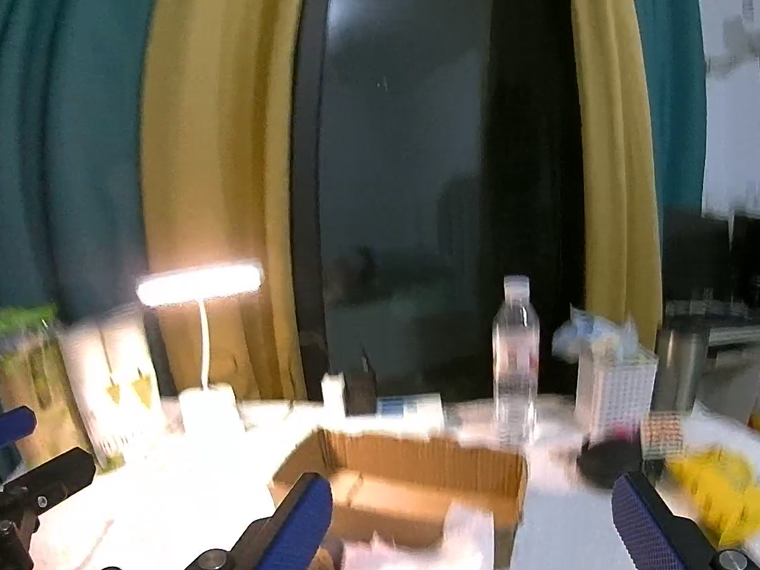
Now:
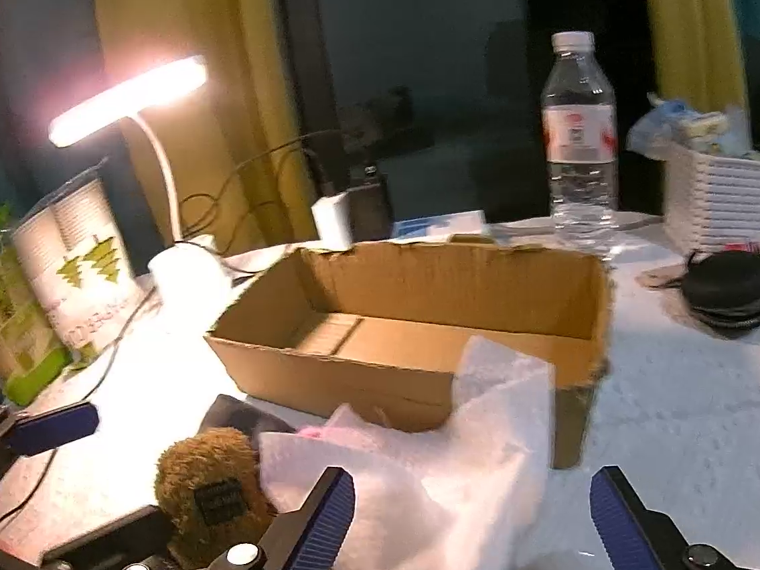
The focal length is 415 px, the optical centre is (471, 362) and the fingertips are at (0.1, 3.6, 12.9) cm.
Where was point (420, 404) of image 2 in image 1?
[422, 535]
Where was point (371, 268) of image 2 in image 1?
[374, 448]
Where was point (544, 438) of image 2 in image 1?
[491, 550]
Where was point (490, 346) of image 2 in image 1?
[464, 507]
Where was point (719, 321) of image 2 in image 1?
[600, 483]
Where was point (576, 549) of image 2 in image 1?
out of view
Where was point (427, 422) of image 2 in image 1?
[423, 543]
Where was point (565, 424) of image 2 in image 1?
[500, 545]
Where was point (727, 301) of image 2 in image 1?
[606, 470]
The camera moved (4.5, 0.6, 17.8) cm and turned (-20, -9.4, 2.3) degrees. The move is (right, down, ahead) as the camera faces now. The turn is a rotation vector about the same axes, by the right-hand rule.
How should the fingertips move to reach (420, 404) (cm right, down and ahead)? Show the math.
In image 1: (422, 535)
Lens distortion: too large to triangulate
Depth ≈ 20.4 cm
Right of the camera = (x − centre x) × depth / focal length = (420 − 471) × 20.4 / 415 = -2.5 cm
Down from the camera = (y − centre y) × depth / focal length = (404 − 362) × 20.4 / 415 = 2.1 cm
Offset = (right, down, depth) − fingertips = (-2.5, 2.1, 20.4) − (0.1, 3.6, 12.9) = (-2.6, -1.5, 7.5) cm
If I closed now, would that point be between the fingertips? no
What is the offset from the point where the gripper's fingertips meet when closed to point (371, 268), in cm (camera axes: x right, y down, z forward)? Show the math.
In image 1: (374, 448)
Lens distortion: small
Corrected for the turn = (374, 448) rotated by (20, 9.4, -2.3) degrees = (446, 303)
Parallax in x = 446 − 371 = 75 px
Pixels from centre = 446 − 471 = -25 px
Depth = (focal length × move right − pixels from centre × move ahead) / parallax = (415 × 4.5 − (-25) × 17.8) / 75 = (1867.5 − (-445)) / 75 = 2312.5 / 75 = 30.8 cm
Right of the camera ≈ -7.7 cm
Down from the camera ≈ -7.2 cm
Offset = (right, down, depth) − fingertips = (-7.7, -7.2, 30.8) − (0.1, 3.6, 12.9) = (-7.8, -10.8, 17.9) cm
If I closed now, would that point be between the fingertips? no
